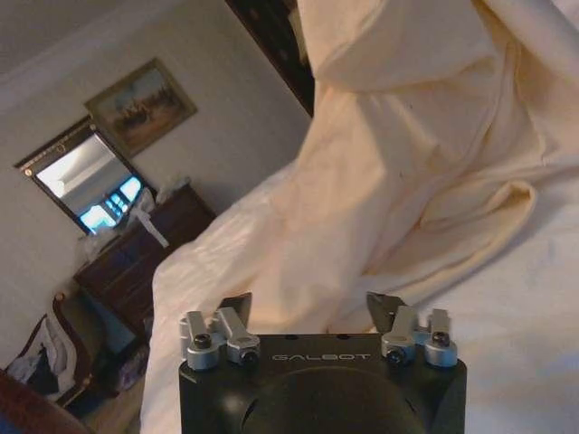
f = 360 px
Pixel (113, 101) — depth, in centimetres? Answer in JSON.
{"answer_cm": 330.6}
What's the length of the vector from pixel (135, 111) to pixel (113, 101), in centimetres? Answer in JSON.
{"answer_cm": 20.2}
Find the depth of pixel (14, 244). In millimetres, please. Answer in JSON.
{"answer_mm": 3041}
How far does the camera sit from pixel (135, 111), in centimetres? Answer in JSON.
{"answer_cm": 337.5}
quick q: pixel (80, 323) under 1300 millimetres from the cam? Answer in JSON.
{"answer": false}
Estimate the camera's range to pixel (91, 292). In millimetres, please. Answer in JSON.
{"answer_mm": 2824}
